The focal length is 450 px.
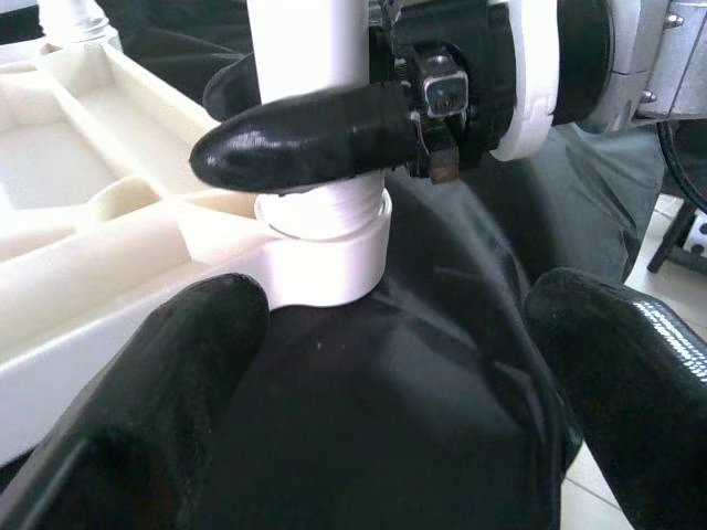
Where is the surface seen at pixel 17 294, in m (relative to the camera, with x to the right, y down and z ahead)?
(-0.105, 0.010, 0.137)

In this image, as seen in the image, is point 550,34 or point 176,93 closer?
point 550,34

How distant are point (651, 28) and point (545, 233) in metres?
0.114

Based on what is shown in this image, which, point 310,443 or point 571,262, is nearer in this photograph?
point 310,443

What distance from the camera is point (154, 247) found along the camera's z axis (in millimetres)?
159

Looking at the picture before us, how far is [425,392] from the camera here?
6.17 inches

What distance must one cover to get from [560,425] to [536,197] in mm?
129

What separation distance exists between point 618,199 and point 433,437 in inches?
7.64

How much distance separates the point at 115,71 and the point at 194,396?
11.82 inches

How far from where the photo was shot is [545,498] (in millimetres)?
141

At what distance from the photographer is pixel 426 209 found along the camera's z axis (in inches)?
8.90

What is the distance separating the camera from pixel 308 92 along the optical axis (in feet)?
0.410

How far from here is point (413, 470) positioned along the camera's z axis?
0.137m

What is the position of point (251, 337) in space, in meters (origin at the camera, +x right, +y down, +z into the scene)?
(-0.020, 0.015, 0.088)

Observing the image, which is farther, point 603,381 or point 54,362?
point 54,362

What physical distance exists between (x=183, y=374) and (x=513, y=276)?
16.0cm

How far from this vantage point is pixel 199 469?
0.224 ft

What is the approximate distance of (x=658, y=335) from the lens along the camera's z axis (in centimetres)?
6.7

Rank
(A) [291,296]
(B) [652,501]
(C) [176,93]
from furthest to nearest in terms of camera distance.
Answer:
(C) [176,93] → (A) [291,296] → (B) [652,501]

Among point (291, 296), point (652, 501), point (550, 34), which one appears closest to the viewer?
point (652, 501)

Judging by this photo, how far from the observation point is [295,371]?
6.43 inches

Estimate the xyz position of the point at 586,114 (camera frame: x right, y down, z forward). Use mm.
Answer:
(71, -46, 137)

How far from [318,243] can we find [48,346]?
0.287 ft
